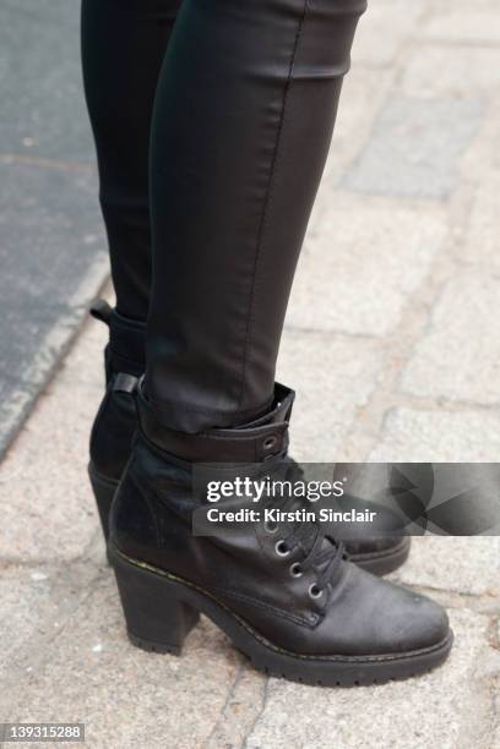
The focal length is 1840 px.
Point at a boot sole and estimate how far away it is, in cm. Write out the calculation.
Location: (181, 612)
Endpoints: (120, 595), (427, 671)
Span in pixels = √((427 − 120)² + (671 − 595)²) = 316 px
Physical span ≈ 21.1 cm
Depth = focal length × physical span / span in pixels = 1840 × 21.1 / 316 = 122.9 cm
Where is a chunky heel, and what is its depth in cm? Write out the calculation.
Location: (152, 608)
Endpoints: (114, 552), (180, 651)
Span in pixels = √((180 − 114)² + (651 − 552)²) = 119 px
Physical span ≈ 8.0 cm
Depth = focal length × physical span / span in pixels = 1840 × 8.0 / 119 = 123.7 cm
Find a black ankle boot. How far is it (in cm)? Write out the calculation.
Location: (255, 569)
Endpoints: (123, 484), (427, 670)
Span in pixels = √((427 − 123)² + (670 − 484)²) = 356 px
Physical span ≈ 23.6 cm
Depth = focal length × physical span / span in pixels = 1840 × 23.6 / 356 = 122.0 cm
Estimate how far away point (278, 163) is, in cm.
109.3
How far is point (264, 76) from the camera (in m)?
1.068
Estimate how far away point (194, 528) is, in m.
1.190
